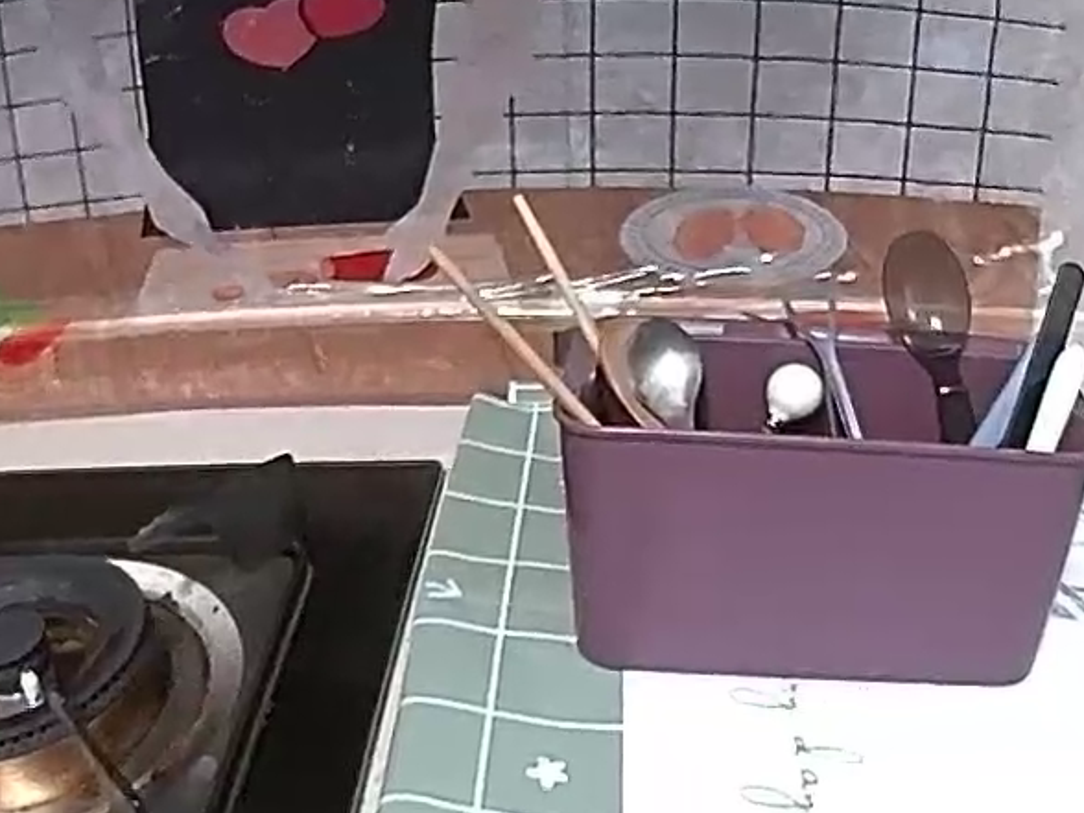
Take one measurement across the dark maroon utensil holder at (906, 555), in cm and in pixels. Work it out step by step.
True size ≈ 18.1 cm
Edge pixels: (564, 489), (1076, 522)
Apparent size = sqrt((1076 - 564)^2 + (522 - 489)^2) = 513 px
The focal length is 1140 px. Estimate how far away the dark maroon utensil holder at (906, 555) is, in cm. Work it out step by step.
Distance = focal length * true size / apparent size = 1140 * 18.1 / 513 = 40.2 cm
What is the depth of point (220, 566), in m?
0.466
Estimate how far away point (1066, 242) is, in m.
0.584
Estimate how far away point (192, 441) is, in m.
0.583
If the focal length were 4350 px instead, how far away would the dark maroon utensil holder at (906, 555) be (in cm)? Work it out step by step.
Distance = focal length * true size / apparent size = 4350 * 18.1 / 513 = 153.5 cm
